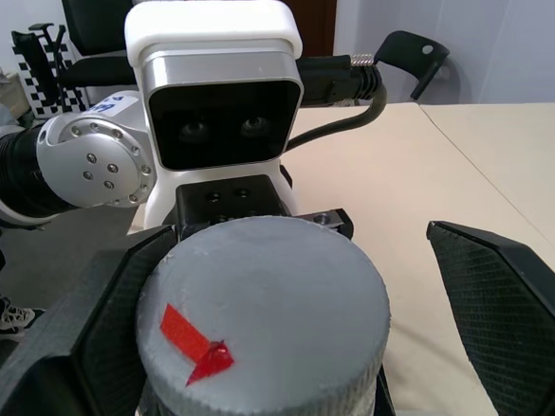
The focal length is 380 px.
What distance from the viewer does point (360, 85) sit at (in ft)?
0.405

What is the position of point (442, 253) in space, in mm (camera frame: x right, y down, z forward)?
(43, 12, 96)

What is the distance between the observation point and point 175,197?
0.128m

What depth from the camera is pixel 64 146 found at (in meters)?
0.194

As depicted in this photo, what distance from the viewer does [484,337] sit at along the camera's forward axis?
0.076 m

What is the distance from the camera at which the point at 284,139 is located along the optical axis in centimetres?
12.1

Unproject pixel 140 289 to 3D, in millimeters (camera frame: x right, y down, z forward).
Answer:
(-26, 16, 71)

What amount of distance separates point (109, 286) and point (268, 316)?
0.027m

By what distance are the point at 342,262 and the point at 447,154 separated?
465mm

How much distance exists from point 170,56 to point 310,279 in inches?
2.52

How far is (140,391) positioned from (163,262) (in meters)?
0.025

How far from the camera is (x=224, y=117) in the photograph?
4.13 inches

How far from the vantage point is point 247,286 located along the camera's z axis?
0.067 m

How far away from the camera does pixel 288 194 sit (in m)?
0.141

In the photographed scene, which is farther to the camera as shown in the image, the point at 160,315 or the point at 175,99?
the point at 175,99

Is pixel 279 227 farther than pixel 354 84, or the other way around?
pixel 354 84

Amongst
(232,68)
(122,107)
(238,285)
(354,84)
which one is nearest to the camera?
(238,285)

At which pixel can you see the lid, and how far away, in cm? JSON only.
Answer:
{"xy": [262, 314], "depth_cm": 6.3}
